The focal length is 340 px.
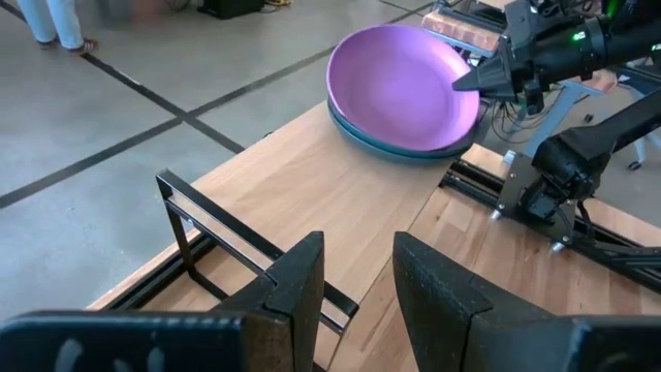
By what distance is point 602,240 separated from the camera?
0.569m

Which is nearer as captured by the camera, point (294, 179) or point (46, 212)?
point (294, 179)

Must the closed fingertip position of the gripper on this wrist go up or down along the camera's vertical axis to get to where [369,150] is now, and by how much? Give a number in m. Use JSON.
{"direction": "up", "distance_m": 0.065}

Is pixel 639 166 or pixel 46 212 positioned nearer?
pixel 46 212

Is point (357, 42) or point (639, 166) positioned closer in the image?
point (357, 42)

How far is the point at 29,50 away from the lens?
2382mm

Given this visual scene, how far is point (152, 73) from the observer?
2416 millimetres

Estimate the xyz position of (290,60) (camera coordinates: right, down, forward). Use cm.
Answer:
(-36.7, -112.4, 292.5)

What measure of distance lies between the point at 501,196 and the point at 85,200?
1709 mm

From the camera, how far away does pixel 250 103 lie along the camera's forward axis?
2320 millimetres

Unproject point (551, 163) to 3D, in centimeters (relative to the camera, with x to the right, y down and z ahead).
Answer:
(33.6, -3.9, 51.1)

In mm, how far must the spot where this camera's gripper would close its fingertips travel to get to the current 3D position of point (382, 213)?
233

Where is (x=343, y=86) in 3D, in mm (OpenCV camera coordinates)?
(14, -136, 444)

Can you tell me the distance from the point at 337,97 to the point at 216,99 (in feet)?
6.871

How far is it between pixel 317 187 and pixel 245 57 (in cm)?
280.6

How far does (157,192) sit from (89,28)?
215.0 centimetres

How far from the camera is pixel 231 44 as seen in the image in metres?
2.966

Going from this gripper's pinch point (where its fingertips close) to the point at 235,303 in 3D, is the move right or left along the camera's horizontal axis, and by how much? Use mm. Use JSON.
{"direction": "left", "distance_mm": 28}

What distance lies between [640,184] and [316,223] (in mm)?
2908

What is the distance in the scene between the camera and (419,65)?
470mm

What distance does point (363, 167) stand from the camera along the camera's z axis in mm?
385

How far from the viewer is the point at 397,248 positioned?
0.099 m

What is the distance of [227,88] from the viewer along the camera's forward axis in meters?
2.424

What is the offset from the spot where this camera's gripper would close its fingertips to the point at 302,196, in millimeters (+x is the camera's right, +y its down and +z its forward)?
(-41, -11, 229)

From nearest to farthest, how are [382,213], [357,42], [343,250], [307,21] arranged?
[343,250] → [382,213] → [357,42] → [307,21]

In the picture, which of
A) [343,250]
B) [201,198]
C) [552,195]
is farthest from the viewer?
[552,195]

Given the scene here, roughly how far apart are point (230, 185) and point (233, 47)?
299.0cm
